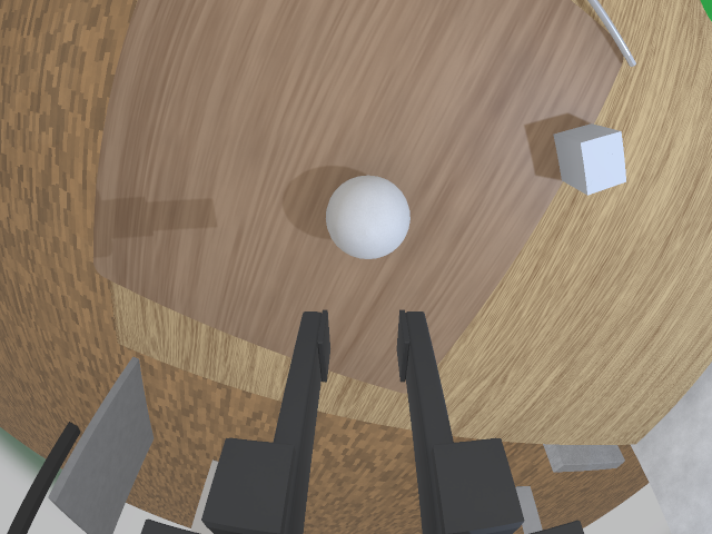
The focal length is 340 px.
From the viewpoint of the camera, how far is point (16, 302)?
137.4 cm

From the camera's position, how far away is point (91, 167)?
101.8cm

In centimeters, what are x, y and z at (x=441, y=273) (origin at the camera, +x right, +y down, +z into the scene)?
(7.1, 0.5, 28.2)

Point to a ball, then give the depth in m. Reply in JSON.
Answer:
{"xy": [367, 217], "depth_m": 0.202}

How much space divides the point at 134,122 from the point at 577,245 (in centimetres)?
39.6

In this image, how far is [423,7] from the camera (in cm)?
18.4

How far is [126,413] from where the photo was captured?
1390 millimetres

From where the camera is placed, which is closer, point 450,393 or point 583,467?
point 450,393

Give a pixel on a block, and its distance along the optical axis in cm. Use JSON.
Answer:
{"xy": [591, 158], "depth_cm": 19.1}

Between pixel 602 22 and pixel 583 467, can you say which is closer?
pixel 602 22

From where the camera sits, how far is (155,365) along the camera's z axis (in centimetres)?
149.8

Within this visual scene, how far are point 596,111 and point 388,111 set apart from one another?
171mm

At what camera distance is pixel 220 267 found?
0.935 ft

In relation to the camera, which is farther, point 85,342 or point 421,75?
point 85,342

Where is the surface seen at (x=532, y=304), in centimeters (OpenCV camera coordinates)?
(16.8, 3.6, 29.9)

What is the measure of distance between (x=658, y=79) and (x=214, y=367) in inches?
20.89

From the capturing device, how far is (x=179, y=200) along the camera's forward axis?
256 millimetres

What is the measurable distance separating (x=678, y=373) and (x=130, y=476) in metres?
2.437

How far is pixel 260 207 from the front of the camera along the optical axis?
25.8cm
